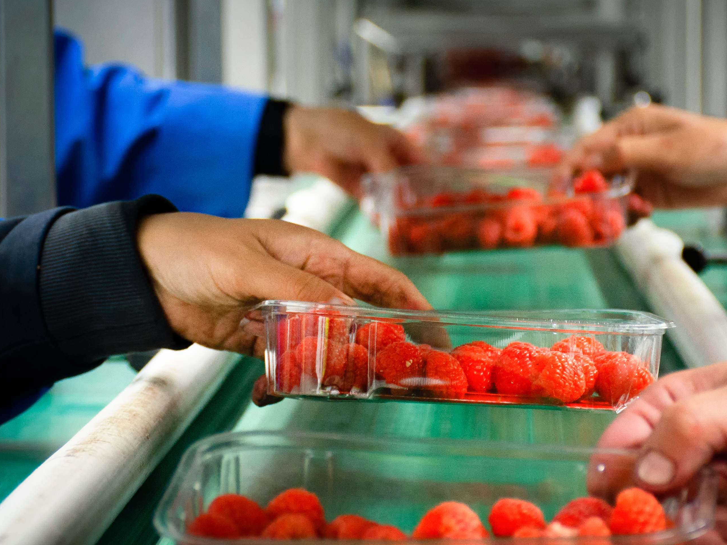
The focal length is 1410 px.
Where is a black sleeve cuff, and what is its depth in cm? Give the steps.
Pixel: (102, 284)
Opposite edges: (97, 206), (107, 356)
Apparent size = √((107 - 97)² + (356 - 206)²) = 150 px
Actual size ≈ 6.7 cm
Depth = focal length × actual size / apparent size = 1410 × 6.7 / 150 = 63.0 cm
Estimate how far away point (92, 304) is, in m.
0.63
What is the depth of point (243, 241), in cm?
62.5
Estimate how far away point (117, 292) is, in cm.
62.4
